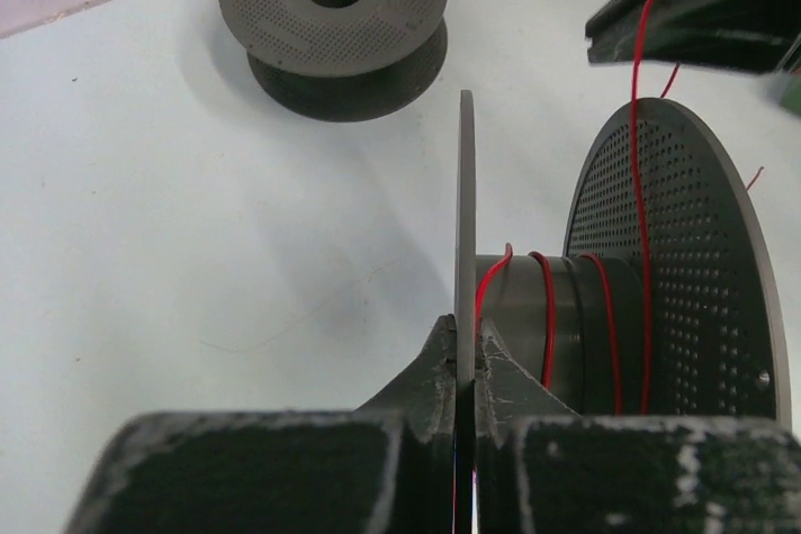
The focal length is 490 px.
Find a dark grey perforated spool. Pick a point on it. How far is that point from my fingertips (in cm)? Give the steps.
Where the fingertips would meet: pixel (468, 327), depth ≈ 14.9 cm
Dark grey perforated spool: pixel (345, 50), depth ≈ 40.0 cm
Forward = object depth - fingertip depth = 40.0 - 14.9 = 25.1 cm
Right of the fingertips ≈ -10.5 cm
Down from the fingertips ≈ -19.8 cm
Straight-line distance = √(forward² + right² + down²) = √(25.1² + (-10.5)² + (-19.8)²) = 33.6 cm
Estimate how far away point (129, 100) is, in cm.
44.9
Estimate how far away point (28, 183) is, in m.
0.416
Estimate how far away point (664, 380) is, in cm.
14.3
